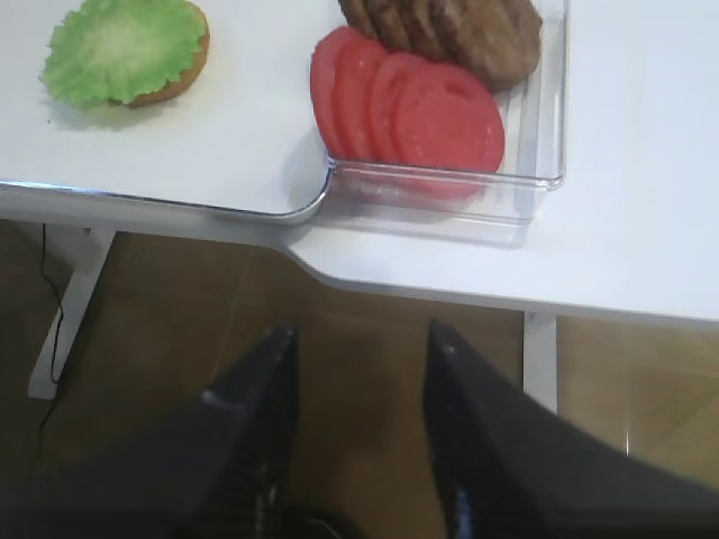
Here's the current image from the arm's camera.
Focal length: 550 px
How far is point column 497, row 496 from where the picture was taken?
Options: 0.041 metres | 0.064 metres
0.064 metres
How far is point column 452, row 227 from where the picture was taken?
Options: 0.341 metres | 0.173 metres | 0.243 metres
0.341 metres
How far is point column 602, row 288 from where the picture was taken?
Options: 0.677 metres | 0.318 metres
0.318 metres
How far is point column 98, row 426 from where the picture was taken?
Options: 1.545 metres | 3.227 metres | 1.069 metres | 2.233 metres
1.069 metres
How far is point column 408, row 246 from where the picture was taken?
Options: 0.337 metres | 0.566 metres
0.337 metres
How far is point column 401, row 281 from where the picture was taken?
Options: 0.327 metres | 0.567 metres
0.327 metres
